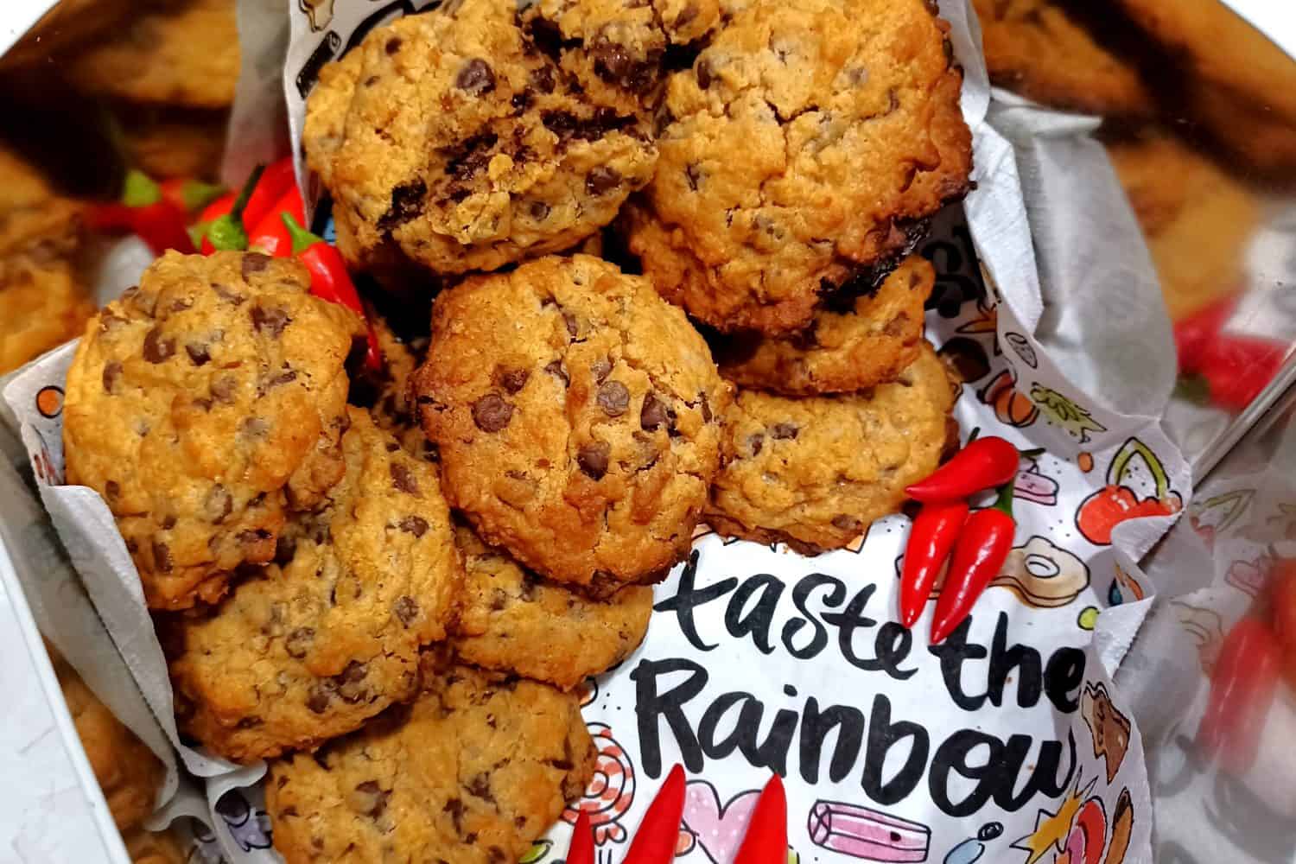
the spot at (250,58) depth estimate = 11.6 in.
greater camera distance (the red chili pepper at (975,562), the chocolate chip cookie at (209,415)) = The red chili pepper.
the spot at (1119,219) depth = 12.4 in.
the spot at (809,633) camera range = 13.0 in.
